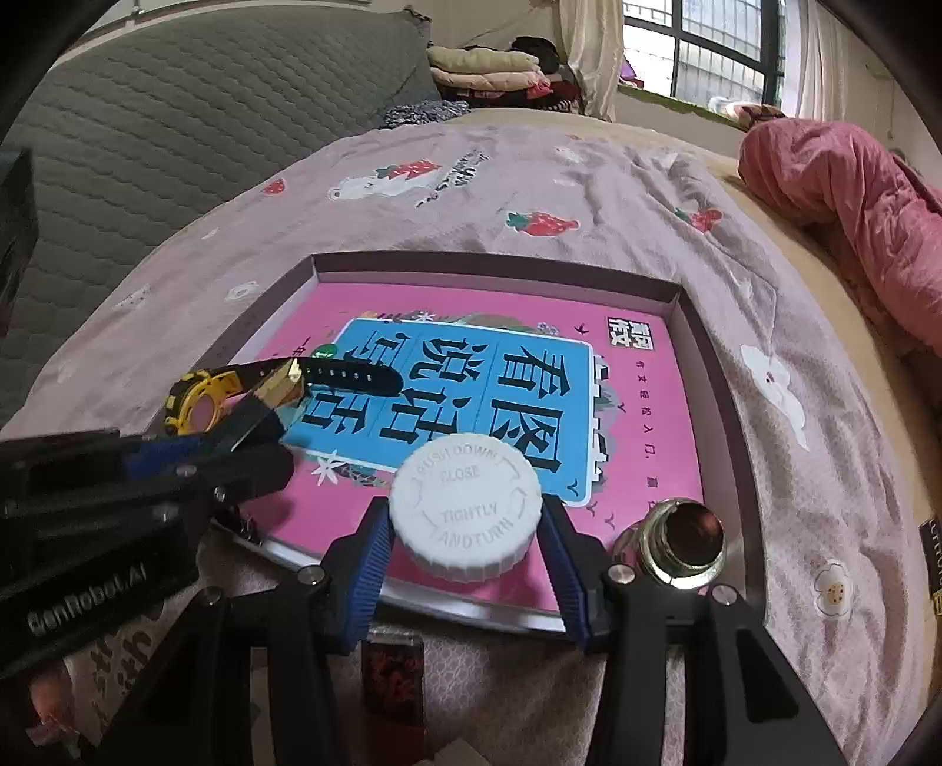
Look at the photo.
Measured side to side, is the white cap located at <465, 507> larger than 11 cm? (Y/N)
N
closer to camera: the box located at <501, 260> or the watch located at <198, 401>?
the watch
Depth to the white cap located at <465, 507>, please. Round it.
11 cm
